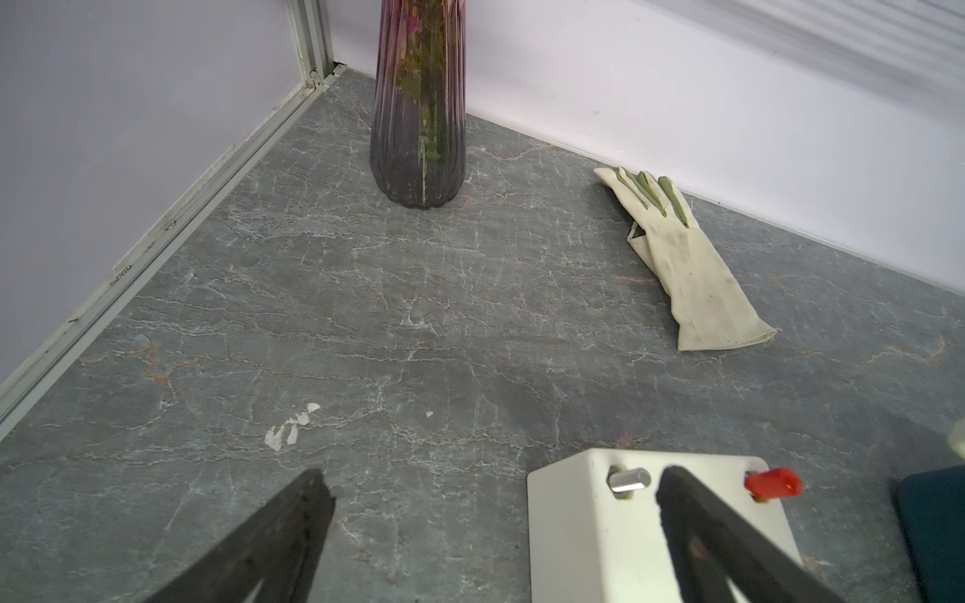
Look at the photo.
Camera view: the glove near column 711, row 310 left or right of the gripper? It's right for the glove near column 711, row 310.
Camera view: the vase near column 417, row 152 left or right of the gripper? It's left for the vase.
Going 20 inches along the direction the fingers point: short of the glove near column 711, row 310 still? no
